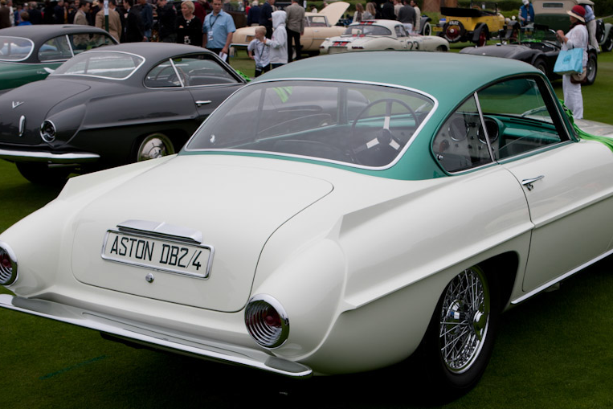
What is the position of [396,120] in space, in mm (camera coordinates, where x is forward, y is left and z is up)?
(3758, -439, 407)

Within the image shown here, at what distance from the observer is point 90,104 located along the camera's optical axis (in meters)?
7.43

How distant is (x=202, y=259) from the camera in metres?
3.00

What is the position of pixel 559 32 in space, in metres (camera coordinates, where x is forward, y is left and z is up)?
(11.27, -3.73, 2.54)

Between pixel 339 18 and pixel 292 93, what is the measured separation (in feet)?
102

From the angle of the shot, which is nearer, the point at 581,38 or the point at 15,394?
the point at 15,394

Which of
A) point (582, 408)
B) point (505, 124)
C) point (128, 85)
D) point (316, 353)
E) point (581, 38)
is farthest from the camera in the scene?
point (581, 38)

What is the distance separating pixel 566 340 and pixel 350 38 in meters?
17.2

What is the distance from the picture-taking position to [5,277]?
344 cm

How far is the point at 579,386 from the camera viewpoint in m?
3.67

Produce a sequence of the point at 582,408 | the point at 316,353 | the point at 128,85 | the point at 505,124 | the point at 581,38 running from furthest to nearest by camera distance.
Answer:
1. the point at 581,38
2. the point at 128,85
3. the point at 505,124
4. the point at 582,408
5. the point at 316,353

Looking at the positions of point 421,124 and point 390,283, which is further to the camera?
point 421,124

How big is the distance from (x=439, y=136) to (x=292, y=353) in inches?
55.2

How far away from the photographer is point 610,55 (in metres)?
24.7

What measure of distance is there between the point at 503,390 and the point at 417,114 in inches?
54.6

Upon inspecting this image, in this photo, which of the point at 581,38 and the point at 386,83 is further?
the point at 581,38

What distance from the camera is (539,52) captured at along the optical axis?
51.5 ft

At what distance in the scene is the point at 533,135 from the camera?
460 centimetres

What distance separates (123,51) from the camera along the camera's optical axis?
840cm

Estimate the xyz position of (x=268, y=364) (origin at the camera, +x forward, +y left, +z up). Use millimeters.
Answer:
(2765, 134, -571)

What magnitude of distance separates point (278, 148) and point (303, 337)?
1.31 m

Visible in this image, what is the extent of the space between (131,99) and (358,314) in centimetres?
541

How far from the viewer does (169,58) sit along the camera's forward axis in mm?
8339
